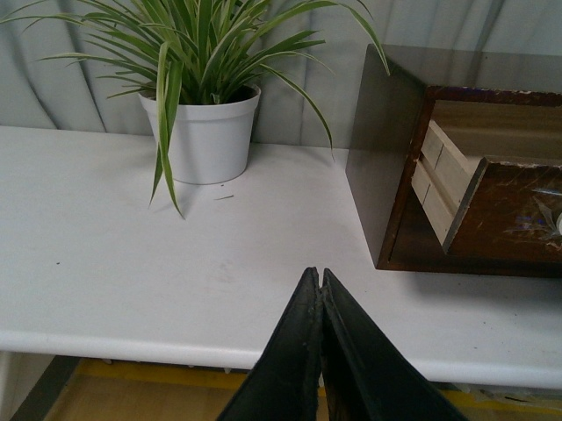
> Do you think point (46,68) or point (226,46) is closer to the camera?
point (226,46)
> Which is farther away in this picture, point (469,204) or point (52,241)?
point (52,241)
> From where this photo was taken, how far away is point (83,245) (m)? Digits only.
0.417
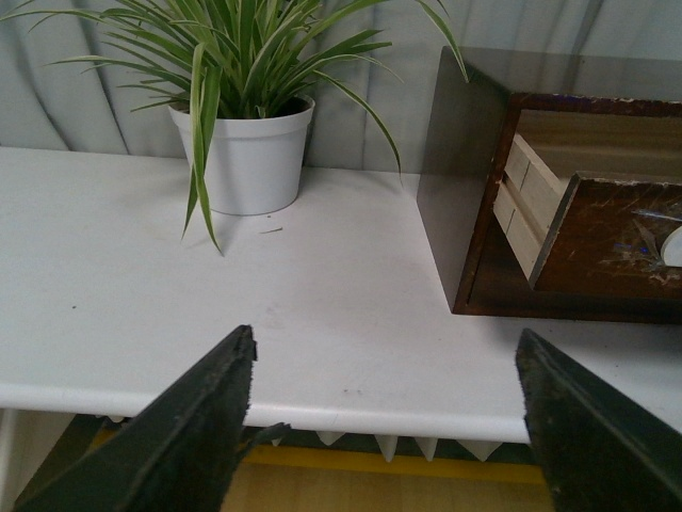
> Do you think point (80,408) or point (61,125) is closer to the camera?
point (80,408)
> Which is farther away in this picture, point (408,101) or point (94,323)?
point (408,101)
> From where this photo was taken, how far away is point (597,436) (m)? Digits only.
0.071
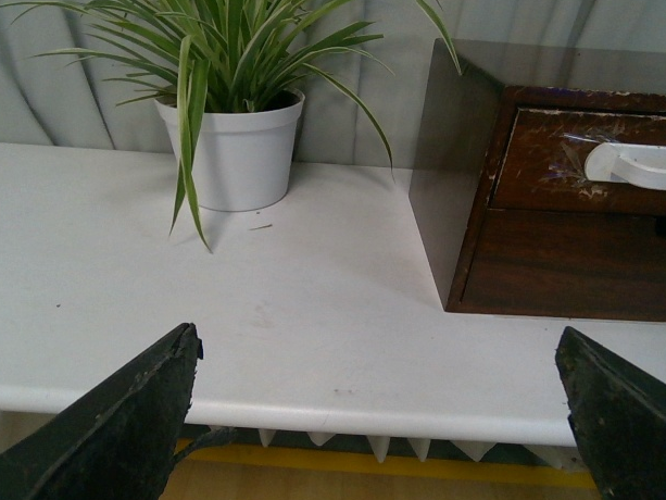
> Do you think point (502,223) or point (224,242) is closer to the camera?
point (502,223)
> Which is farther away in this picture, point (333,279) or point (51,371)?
point (333,279)
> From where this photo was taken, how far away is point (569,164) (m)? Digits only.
0.330
